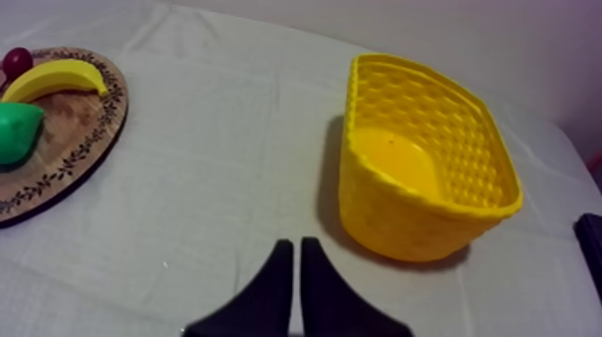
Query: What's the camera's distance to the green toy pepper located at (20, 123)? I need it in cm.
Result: It's 24.7 centimetres away.
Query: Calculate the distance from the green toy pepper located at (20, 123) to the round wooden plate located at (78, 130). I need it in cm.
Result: Just about 7.1 centimetres.
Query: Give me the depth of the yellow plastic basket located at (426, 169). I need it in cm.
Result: 42.3 centimetres from the camera.
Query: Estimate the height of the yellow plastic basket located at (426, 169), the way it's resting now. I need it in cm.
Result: I'd say 10.2 centimetres.
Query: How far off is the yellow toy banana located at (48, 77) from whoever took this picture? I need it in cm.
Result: The yellow toy banana located at (48, 77) sits about 31.7 centimetres away.
